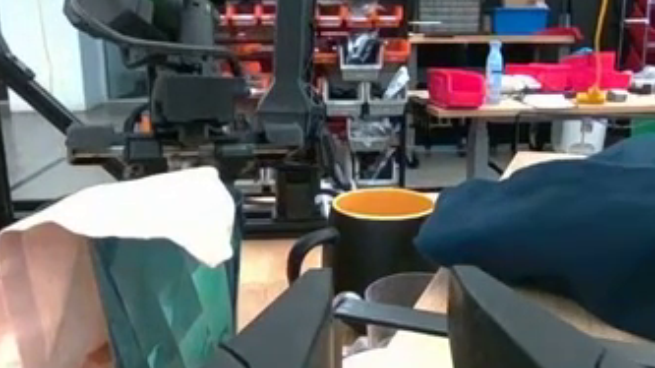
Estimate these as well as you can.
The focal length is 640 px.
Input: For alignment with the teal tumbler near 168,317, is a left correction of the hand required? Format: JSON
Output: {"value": true}
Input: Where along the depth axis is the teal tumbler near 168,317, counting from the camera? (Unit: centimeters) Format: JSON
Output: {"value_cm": 34.2}
